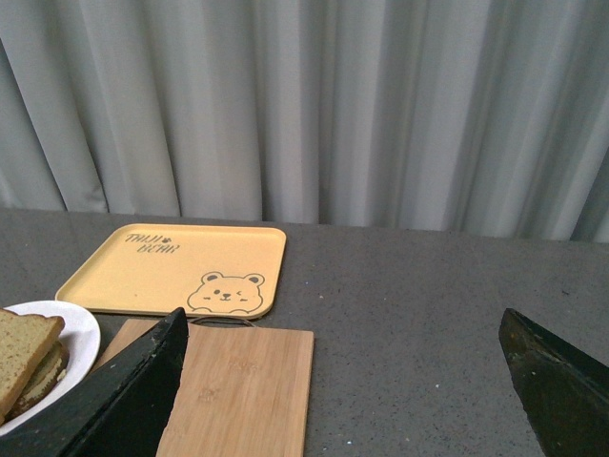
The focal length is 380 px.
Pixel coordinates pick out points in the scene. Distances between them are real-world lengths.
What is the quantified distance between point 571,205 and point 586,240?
3.78 inches

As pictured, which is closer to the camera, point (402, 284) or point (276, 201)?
point (402, 284)

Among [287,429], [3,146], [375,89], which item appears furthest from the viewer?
[3,146]

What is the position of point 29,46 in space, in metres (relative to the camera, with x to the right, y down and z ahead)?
(-0.433, -0.286, 0.594)

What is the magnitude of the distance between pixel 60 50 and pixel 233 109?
0.301 meters

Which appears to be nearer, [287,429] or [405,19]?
[287,429]

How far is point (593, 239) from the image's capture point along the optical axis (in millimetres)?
695

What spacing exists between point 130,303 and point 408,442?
1.314ft

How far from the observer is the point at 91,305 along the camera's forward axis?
53.1cm

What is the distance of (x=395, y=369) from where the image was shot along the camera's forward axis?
43.3 cm

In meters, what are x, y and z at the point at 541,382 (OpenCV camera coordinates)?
(0.053, 0.034, 0.084)

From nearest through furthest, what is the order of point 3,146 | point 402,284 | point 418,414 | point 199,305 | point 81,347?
point 418,414 < point 81,347 < point 199,305 < point 402,284 < point 3,146

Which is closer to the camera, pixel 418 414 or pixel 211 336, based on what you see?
pixel 418 414

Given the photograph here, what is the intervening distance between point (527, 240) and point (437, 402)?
41.9cm

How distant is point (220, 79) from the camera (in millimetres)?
606

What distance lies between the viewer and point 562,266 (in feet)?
1.998

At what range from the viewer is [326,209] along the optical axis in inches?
29.93

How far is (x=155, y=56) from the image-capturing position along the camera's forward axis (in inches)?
24.39

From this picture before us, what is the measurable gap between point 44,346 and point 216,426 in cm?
21.3

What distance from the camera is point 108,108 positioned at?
62.0 centimetres

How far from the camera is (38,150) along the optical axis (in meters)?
0.708

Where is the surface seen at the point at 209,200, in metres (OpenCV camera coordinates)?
(-0.185, -0.054, 0.737)

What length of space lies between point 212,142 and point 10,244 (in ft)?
1.335
